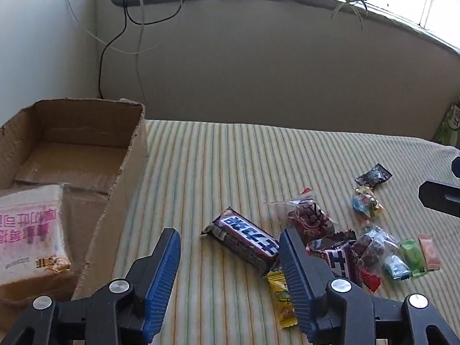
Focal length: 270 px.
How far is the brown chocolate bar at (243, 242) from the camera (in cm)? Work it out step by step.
True size ≈ 3.1 cm
Edges: (235, 254), (256, 225)
Apparent size = √((256 - 235)² + (254 - 225)²) = 36 px
Depth = focal length · true size / apparent size = 270 · 3.1 / 36 = 23.2 cm
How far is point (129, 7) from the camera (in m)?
0.519
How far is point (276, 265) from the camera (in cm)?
21.1
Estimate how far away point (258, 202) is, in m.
0.277
